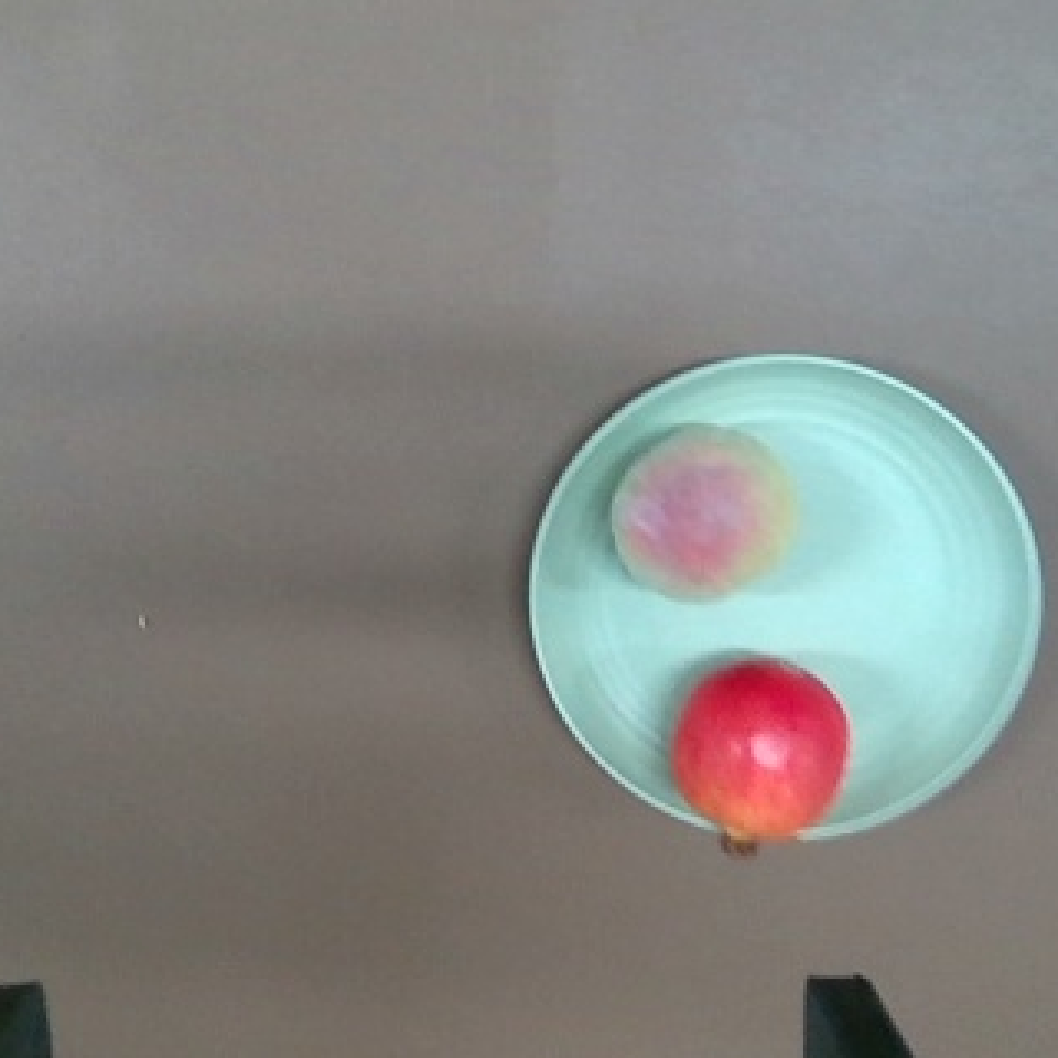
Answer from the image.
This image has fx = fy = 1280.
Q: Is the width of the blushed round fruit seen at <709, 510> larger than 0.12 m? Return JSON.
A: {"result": false}
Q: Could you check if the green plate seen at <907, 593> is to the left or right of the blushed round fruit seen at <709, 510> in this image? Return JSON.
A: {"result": "right"}
